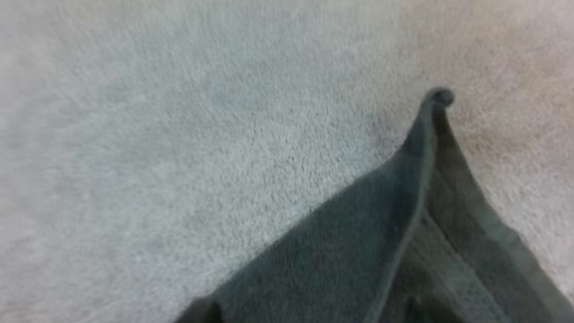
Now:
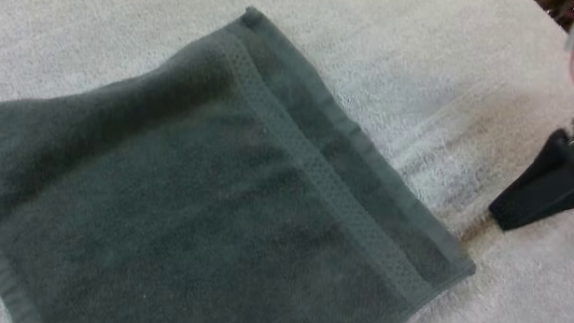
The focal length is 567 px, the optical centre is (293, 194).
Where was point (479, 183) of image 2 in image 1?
out of view
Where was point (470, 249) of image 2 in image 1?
out of view
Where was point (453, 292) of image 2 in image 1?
out of view
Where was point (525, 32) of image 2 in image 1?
out of view
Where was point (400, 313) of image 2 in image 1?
out of view
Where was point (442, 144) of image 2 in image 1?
out of view
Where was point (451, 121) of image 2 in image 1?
out of view
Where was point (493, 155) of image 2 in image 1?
out of view
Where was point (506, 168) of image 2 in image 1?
out of view
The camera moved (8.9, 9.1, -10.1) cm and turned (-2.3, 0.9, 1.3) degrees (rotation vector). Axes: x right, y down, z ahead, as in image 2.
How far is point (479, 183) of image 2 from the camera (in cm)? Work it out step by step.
Match in image 1: out of view, so can't triangulate
Depth ≈ 46.5 cm
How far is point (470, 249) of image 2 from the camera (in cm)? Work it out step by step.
Match in image 1: out of view, so can't triangulate
Depth ≈ 42.4 cm
